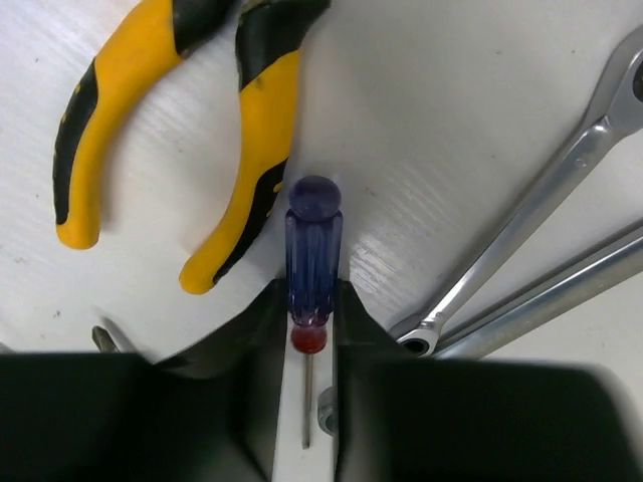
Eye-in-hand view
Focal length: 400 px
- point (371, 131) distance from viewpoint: 0.112 metres.
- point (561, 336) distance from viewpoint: 0.170 metres.
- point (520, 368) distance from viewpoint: 0.033 metres.
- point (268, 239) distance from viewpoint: 0.135 metres.
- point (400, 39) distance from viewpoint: 0.098 metres.
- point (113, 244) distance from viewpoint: 0.136 metres.
